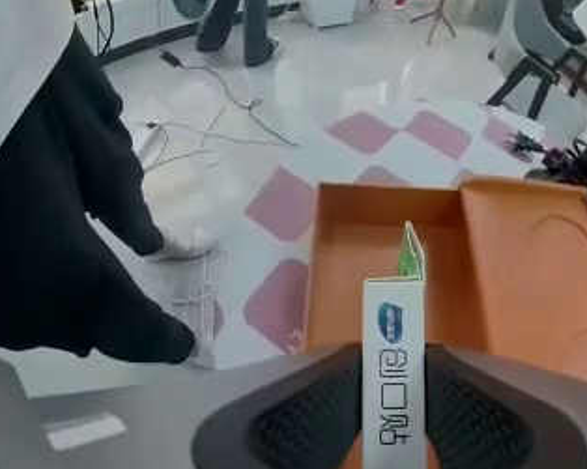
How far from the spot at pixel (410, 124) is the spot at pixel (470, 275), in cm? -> 23.3
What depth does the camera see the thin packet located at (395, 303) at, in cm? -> 9.8
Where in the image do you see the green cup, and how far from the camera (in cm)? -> no green cup visible
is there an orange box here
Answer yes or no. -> yes
